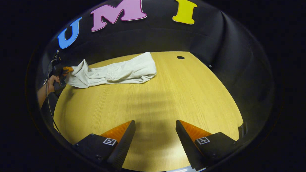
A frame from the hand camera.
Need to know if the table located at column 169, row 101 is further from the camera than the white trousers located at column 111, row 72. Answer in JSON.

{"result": false}

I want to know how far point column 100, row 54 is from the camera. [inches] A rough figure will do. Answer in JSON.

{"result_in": 20}

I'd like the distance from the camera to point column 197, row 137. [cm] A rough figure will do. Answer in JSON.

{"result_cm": 7}

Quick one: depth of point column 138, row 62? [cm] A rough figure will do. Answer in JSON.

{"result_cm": 39}

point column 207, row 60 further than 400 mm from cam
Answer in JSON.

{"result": true}

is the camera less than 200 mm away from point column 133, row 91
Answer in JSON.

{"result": false}

